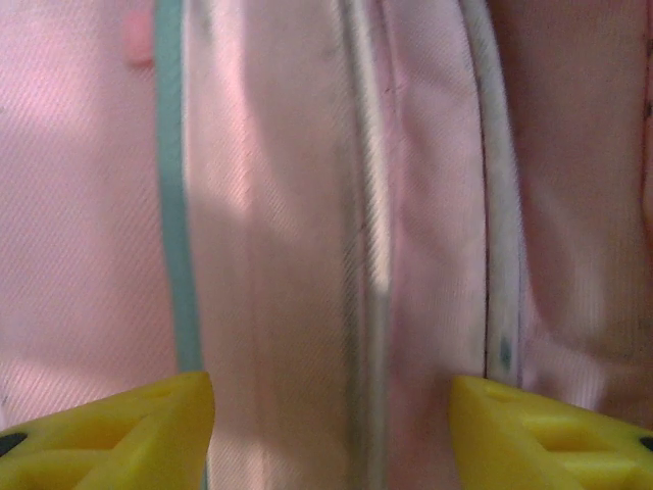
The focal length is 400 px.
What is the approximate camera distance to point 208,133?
10.1cm

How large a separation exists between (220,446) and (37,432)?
0.052m

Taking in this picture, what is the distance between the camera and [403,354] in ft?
0.315

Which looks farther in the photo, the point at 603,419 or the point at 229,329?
the point at 229,329

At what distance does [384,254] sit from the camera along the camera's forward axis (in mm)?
90

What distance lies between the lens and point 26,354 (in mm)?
117

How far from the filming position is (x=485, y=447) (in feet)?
0.253

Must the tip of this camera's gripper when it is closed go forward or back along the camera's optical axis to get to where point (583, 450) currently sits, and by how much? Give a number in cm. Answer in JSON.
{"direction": "back", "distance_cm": 2.5}

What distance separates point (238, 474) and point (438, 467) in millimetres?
52

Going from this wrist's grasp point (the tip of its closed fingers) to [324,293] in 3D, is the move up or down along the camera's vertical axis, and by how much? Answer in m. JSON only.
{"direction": "up", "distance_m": 0.023}

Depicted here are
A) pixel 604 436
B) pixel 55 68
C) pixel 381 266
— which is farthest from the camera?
pixel 55 68

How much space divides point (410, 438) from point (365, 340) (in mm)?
28

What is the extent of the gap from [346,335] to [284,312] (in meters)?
0.017

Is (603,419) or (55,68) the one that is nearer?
(603,419)

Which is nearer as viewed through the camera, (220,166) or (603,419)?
(603,419)

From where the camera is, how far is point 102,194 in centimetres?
11.5

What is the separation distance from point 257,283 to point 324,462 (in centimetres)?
4.9

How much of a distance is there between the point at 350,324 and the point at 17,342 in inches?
3.92

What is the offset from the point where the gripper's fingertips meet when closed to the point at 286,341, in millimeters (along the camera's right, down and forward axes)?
(-11, -11, 8)

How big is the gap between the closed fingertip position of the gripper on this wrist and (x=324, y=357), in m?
0.009

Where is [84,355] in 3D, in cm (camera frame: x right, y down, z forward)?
(-7.0, 3.2, 11.6)

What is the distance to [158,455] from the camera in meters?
0.064

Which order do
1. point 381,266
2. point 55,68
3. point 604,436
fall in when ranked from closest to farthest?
point 604,436
point 381,266
point 55,68

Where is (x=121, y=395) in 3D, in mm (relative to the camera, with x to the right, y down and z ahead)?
(-39, 28, 77)

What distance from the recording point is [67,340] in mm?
116

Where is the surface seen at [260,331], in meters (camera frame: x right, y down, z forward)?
(-0.016, 0.021, 0.103)

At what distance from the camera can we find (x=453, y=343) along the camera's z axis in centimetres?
9.4
